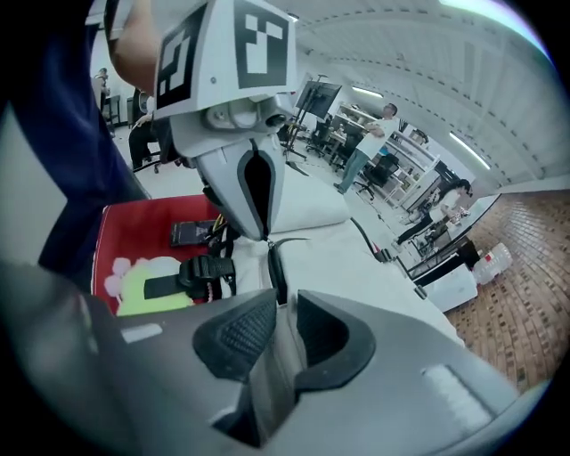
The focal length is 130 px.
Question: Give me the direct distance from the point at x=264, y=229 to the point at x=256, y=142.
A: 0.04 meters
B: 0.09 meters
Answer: B: 0.09 meters

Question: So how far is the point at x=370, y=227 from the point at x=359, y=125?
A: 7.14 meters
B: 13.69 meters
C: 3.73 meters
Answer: C: 3.73 meters

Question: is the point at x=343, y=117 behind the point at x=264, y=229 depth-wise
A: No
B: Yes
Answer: B: Yes

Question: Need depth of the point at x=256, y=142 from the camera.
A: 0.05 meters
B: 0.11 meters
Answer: B: 0.11 meters

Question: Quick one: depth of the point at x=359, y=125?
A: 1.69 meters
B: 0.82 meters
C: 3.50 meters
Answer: C: 3.50 meters

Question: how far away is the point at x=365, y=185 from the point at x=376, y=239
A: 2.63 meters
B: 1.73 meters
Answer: B: 1.73 meters

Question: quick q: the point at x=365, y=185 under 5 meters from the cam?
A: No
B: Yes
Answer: B: Yes

